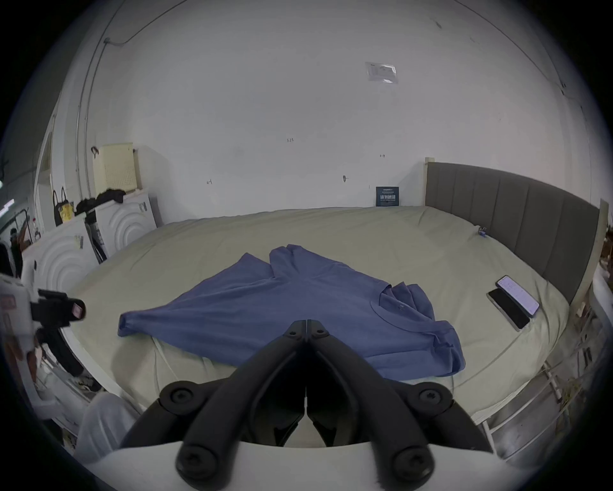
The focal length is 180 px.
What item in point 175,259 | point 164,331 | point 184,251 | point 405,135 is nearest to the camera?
point 164,331

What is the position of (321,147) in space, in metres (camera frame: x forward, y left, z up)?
(1.078, -0.098, 0.641)

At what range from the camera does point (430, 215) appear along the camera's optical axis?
0.799 metres

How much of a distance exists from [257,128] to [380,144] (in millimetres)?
835

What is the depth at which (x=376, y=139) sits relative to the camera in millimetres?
1025

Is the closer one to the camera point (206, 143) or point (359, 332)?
point (359, 332)

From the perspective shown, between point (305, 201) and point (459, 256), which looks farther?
point (305, 201)

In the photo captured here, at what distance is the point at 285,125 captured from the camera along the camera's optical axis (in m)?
1.021

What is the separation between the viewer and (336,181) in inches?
45.94

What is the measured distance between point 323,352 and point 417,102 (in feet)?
5.061

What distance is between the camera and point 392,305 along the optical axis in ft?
1.040

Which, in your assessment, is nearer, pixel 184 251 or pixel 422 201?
pixel 184 251

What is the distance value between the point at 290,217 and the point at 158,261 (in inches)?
27.16

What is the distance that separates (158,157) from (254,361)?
5.927 feet

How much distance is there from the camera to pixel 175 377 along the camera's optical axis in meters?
0.199

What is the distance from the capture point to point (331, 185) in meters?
1.182

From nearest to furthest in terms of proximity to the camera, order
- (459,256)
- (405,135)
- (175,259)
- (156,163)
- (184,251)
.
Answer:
(459,256)
(175,259)
(184,251)
(405,135)
(156,163)

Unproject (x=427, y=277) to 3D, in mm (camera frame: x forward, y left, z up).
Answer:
(406, -317, -84)

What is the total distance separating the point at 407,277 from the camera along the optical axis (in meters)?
0.421

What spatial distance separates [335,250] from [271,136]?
93.6 centimetres

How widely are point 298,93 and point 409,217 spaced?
1040 mm

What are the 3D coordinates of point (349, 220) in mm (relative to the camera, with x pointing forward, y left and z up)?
(848, -206, 120)

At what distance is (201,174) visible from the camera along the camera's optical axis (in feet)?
3.836
